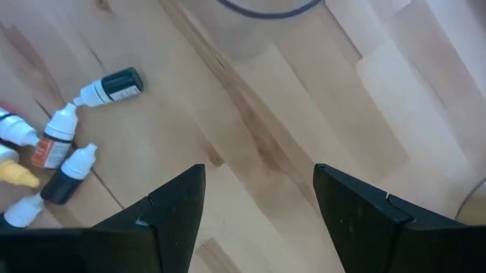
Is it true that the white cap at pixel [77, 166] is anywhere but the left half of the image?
No

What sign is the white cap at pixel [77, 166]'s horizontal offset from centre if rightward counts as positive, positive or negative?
Negative

